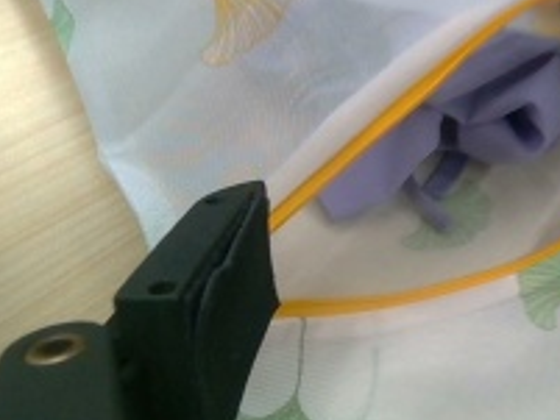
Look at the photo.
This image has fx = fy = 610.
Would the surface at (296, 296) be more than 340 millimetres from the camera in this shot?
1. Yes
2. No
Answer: 2
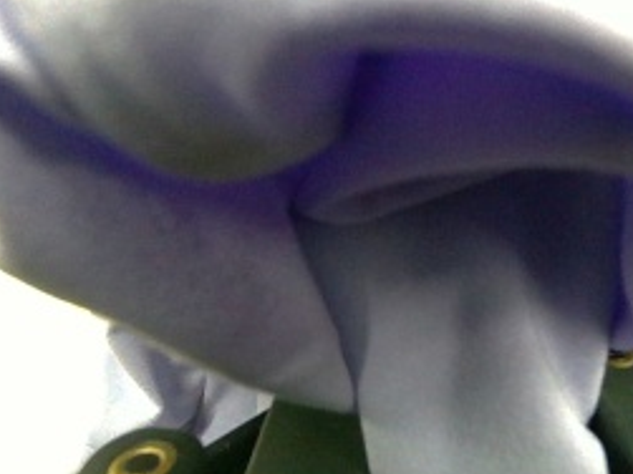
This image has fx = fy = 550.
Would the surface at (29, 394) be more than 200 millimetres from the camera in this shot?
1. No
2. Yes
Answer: 2
